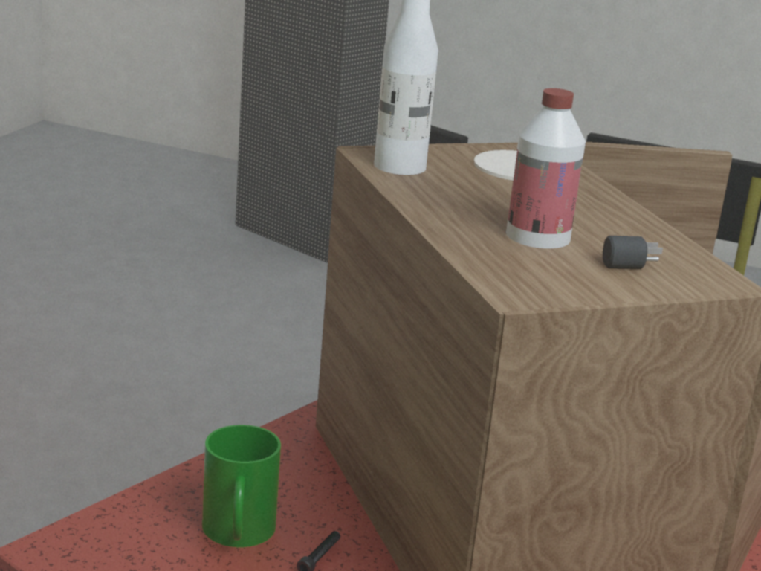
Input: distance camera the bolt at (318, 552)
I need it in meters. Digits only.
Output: 1.41
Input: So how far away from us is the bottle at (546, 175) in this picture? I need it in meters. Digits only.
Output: 1.26
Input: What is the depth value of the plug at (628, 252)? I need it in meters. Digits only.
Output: 1.24
